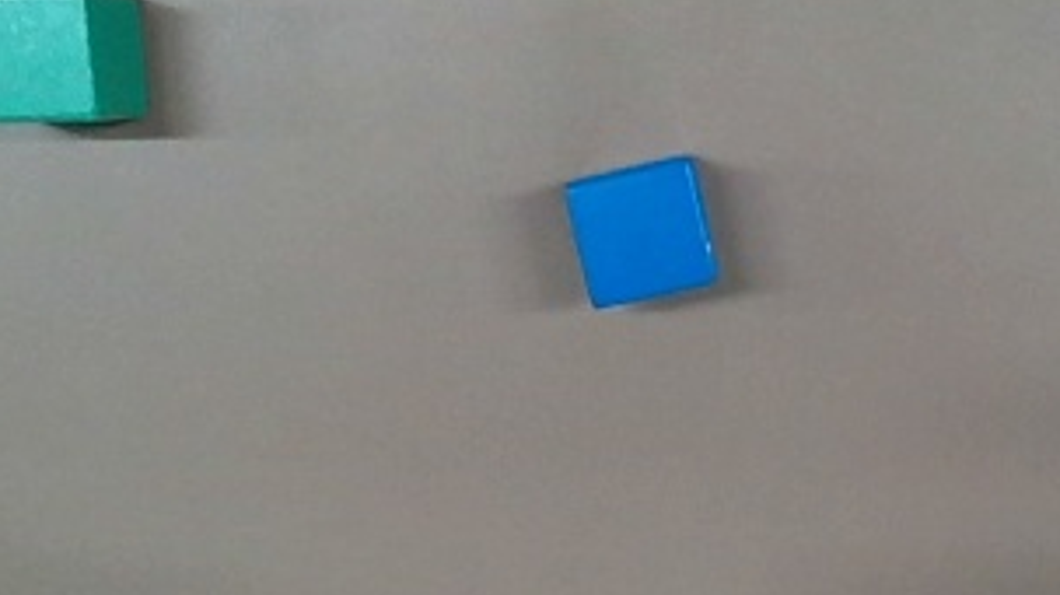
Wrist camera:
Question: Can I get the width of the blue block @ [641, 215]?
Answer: 1.9 inches

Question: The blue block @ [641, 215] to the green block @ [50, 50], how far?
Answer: 8.9 inches

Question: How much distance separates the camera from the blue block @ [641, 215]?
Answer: 20.2 inches

